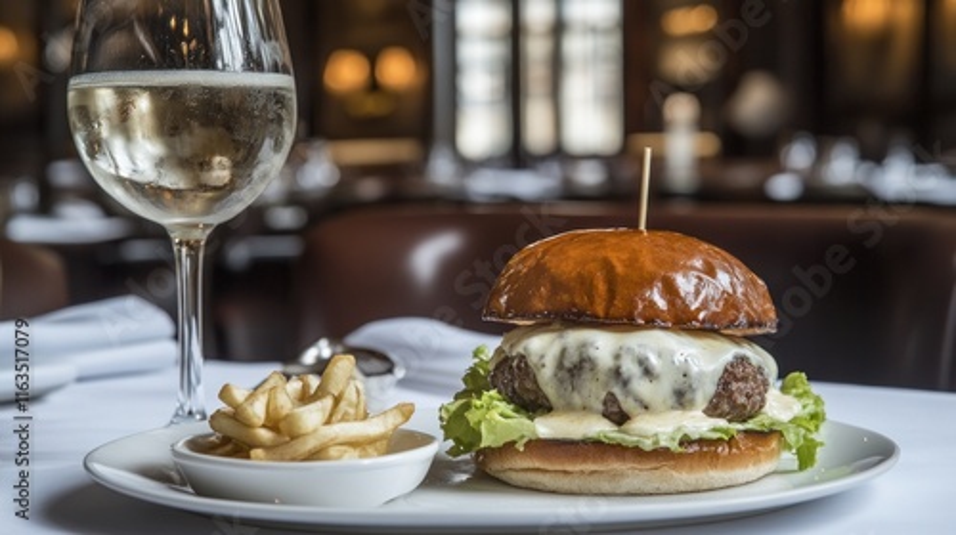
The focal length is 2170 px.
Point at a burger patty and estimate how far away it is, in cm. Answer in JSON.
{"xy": [721, 406], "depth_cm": 86.7}
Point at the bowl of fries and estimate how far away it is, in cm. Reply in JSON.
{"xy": [306, 444], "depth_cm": 76.3}
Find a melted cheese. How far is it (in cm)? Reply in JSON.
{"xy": [630, 365], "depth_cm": 85.3}
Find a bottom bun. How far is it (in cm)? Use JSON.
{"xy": [631, 467], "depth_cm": 82.1}
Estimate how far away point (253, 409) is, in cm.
76.6
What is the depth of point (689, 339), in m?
0.876
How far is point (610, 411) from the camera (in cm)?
85.3
